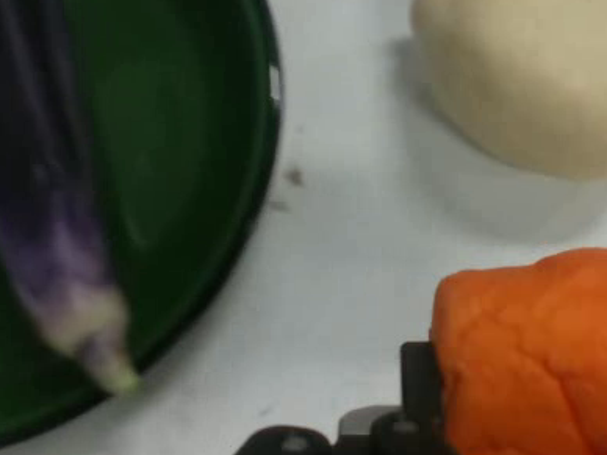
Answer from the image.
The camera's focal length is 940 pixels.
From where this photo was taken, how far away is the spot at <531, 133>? 28.5 centimetres
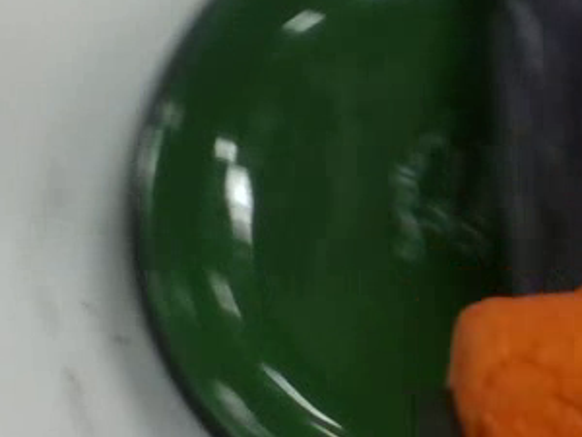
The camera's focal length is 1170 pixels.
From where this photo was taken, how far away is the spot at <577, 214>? 34.2 centimetres
